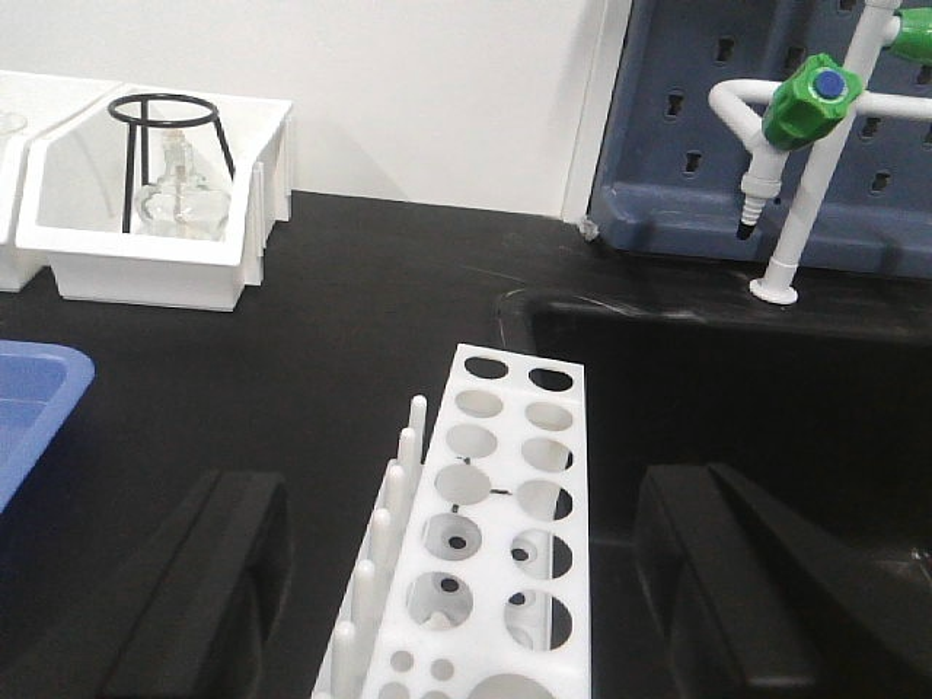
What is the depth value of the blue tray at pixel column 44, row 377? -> 17.4 inches
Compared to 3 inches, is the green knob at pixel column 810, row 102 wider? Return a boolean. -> False
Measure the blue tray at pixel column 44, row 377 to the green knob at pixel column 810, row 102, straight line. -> 18.8 inches
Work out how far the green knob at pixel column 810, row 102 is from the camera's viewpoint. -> 16.1 inches
